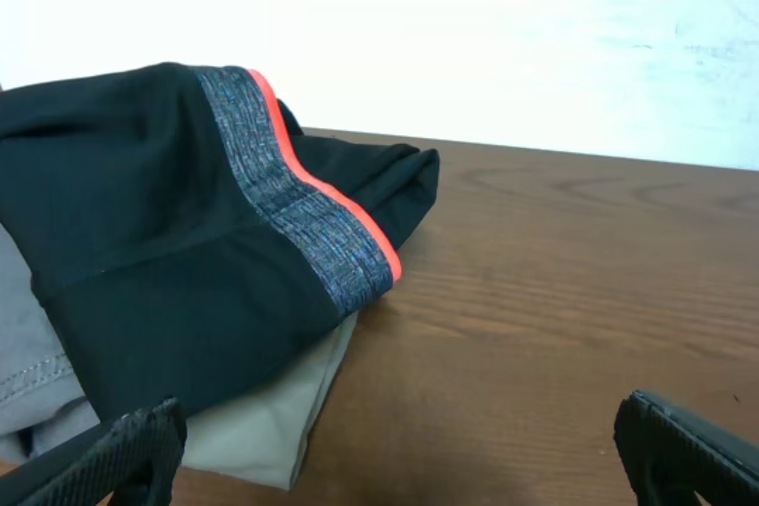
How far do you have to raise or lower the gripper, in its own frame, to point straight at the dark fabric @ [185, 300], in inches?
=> 1.2 inches down
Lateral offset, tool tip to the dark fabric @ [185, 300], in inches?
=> 3.6 inches to the left
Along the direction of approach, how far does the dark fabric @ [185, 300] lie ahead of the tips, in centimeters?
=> 9.2 centimeters
